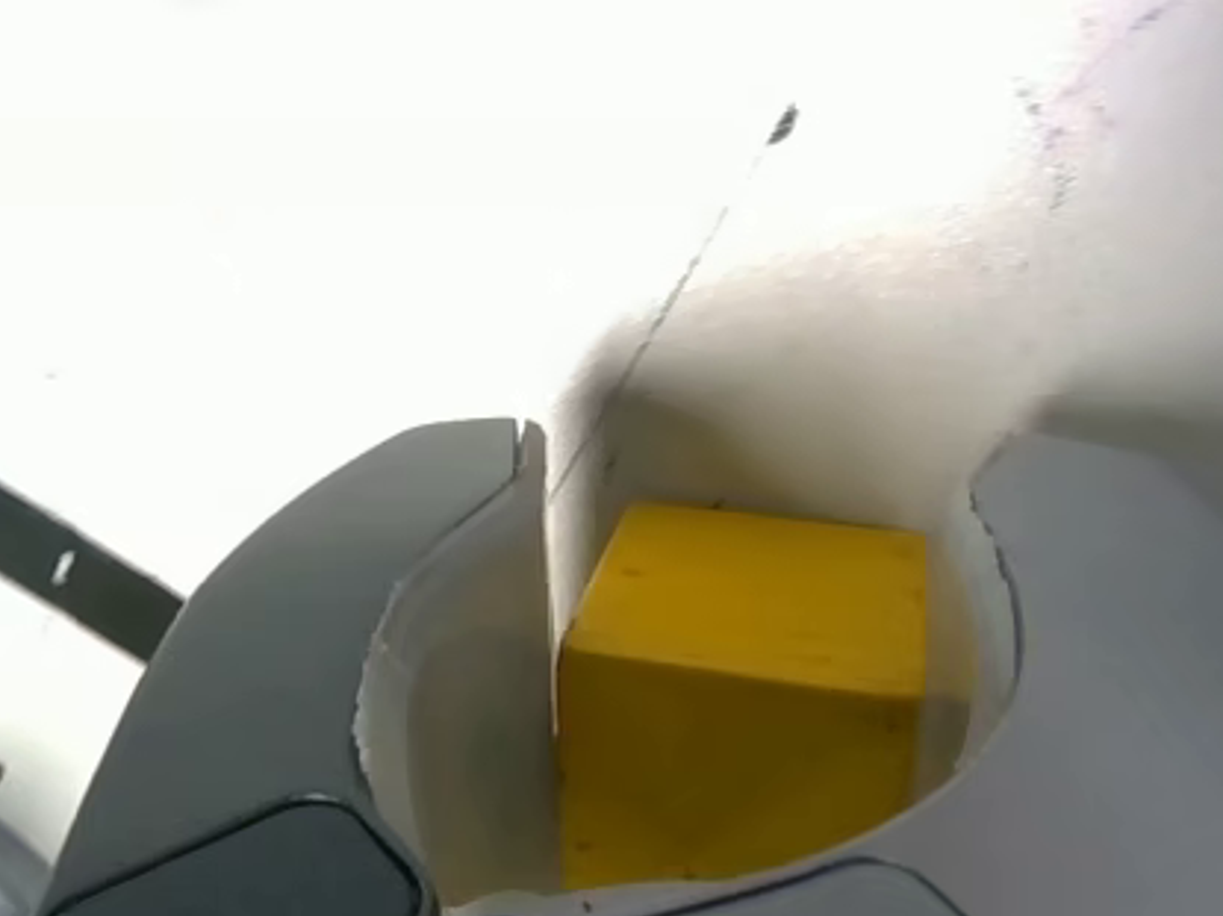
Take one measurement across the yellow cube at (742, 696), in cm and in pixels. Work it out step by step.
True size ≈ 3.9 cm
Endpoints: (558, 696), (920, 696)
Apparent size = 920 − 558 = 362 px
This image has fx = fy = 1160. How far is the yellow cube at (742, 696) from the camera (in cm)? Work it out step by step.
Depth = focal length × true size ÷ apparent size = 1160 × 3.9 ÷ 362 = 12.5 cm
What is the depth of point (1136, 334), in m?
0.136
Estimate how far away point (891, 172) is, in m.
0.136
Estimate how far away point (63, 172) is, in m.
0.170
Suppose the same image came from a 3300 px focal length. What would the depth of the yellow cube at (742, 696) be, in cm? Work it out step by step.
Depth = focal length × true size ÷ apparent size = 3300 × 3.9 ÷ 362 = 35.6 cm
